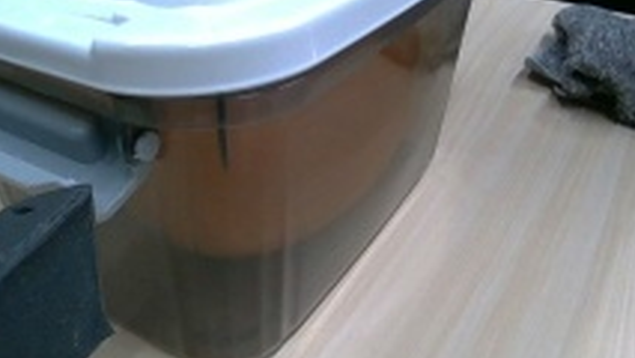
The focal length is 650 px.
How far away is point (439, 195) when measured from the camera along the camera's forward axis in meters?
0.341

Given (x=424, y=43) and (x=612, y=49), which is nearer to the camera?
(x=424, y=43)

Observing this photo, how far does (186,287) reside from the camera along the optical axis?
220 millimetres

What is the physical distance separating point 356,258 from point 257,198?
0.355ft

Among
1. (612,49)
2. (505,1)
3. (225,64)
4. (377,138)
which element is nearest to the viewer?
(225,64)

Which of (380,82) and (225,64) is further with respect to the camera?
(380,82)

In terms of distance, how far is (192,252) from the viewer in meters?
0.207

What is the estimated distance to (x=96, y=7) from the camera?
0.585 feet

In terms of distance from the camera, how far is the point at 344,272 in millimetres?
290

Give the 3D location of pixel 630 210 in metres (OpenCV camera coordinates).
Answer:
(0.161, 0.016, 0.332)

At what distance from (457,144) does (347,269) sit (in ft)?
0.422

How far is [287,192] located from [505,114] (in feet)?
0.814

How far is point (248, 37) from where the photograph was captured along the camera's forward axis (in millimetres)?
155

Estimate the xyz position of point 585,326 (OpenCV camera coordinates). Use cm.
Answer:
(11.1, 6.1, 26.8)

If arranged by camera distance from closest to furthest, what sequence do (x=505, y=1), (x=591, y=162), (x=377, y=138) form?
(x=377, y=138)
(x=591, y=162)
(x=505, y=1)

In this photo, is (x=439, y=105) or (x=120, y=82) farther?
(x=439, y=105)

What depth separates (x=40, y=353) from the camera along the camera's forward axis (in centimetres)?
6.9

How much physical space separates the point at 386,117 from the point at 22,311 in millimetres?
211

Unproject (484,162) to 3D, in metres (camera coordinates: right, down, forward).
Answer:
(0.095, -0.009, 0.368)

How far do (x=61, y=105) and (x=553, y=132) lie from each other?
0.995 feet

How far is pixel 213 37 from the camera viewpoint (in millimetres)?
153

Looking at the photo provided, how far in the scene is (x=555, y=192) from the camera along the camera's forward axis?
1.130 ft

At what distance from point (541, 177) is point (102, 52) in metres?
0.268
